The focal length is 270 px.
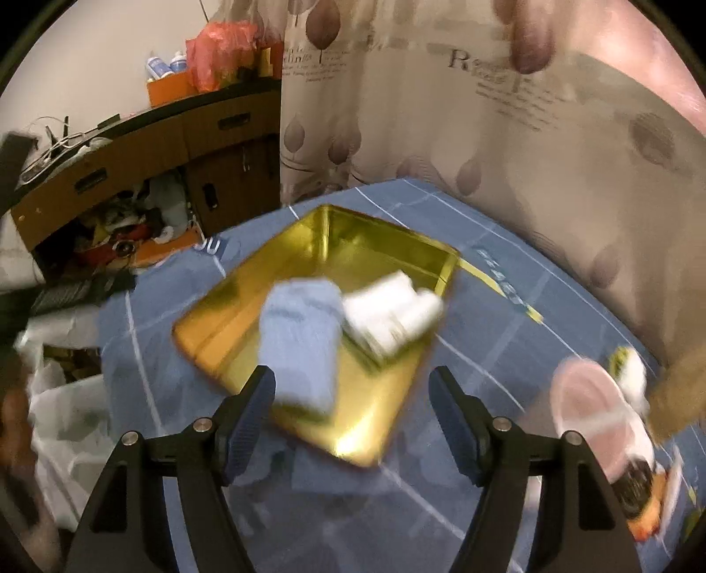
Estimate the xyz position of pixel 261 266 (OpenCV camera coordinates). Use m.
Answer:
(-0.088, -0.032, 0.254)

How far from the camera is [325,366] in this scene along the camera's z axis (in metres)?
0.187

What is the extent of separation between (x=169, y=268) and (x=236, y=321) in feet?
0.445

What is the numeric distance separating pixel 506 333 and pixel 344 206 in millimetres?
285

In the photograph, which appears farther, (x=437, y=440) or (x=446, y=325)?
(x=446, y=325)

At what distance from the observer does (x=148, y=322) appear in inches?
8.94

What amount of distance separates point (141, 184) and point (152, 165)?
309mm

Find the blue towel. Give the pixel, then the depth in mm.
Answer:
[305, 344], 197 mm

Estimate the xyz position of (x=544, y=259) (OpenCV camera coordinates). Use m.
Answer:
(0.318, -0.065, 0.362)

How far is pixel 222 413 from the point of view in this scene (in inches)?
2.88

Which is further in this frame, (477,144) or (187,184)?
(187,184)

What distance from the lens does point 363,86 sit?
0.410 metres

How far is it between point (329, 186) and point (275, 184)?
0.749ft

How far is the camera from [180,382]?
0.192m

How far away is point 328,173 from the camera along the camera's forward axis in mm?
692

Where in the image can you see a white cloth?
(393, 313)

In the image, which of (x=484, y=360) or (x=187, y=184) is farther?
(x=187, y=184)

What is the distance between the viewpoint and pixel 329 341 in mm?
207

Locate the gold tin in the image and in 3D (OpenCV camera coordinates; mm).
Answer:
(380, 428), at (21, 99, 189)

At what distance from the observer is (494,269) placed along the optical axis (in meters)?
0.336
